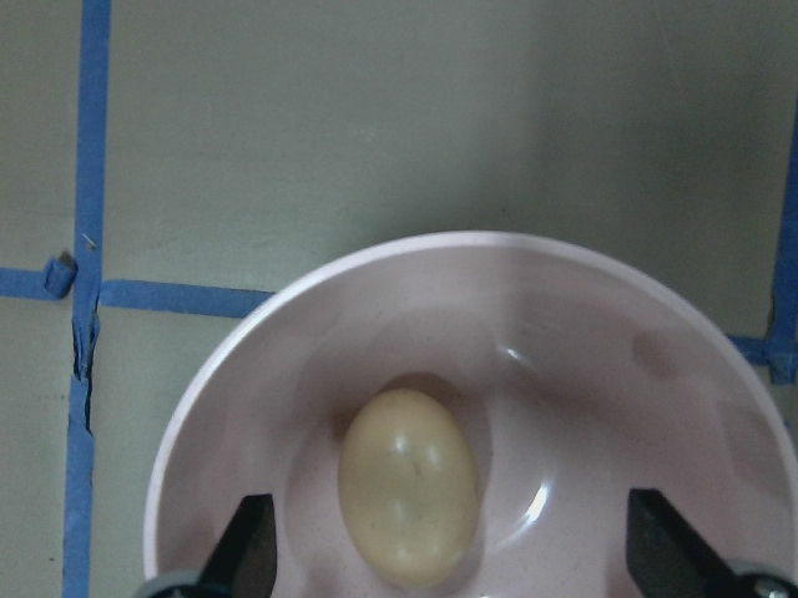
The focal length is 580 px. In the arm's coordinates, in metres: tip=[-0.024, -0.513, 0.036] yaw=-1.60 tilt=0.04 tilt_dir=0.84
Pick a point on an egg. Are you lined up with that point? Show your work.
Egg: pixel (408, 482)
Where the gripper would land: (446, 507)
Offset right in the picture ≈ -0.011 m
Offset up in the picture ≈ 0.007 m
Picture right, in the arm's axes = (cos(yaw), sin(yaw)) = (cos(-1.60), sin(-1.60)) = (-0.029, -1.000)
Picture up, in the arm's axes = (-sin(yaw), cos(yaw)) = (1.000, -0.029)
Move = offset right × picture right + offset up × picture up = -0.011 × (-0.029, -1.000) + 0.007 × (1.000, -0.029) = (0.007, 0.011) m
Target = tip + move = (-0.024, -0.513) + (0.007, 0.011) = (-0.017, -0.502) m
Distance to move = √(0.007² + 0.011²) = 0.013 m
Lined up (within 0.02 m)? 0.013 < 0.02, so yes
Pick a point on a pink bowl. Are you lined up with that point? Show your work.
Pink bowl: pixel (589, 385)
Where the gripper would land: (446, 507)
Offset right in the picture ≈ 0.043 m
Offset up in the picture ≈ 0.030 m
Picture right, in the arm's axes = (cos(yaw), sin(yaw)) = (cos(-1.60), sin(-1.60)) = (-0.029, -1.000)
Picture up, in the arm's axes = (-sin(yaw), cos(yaw)) = (1.000, -0.029)
Move = offset right × picture right + offset up × picture up = 0.043 × (-0.029, -1.000) + 0.030 × (1.000, -0.029) = (0.029, -0.044) m
Target = tip + move = (-0.024, -0.513) + (0.029, -0.044) = (0.005, -0.557) m
Distance to move = √(0.029² + (-0.044)²) = 0.053 m
Lined up (within 0.02 m)? 0.053 ≥ 0.02, so no
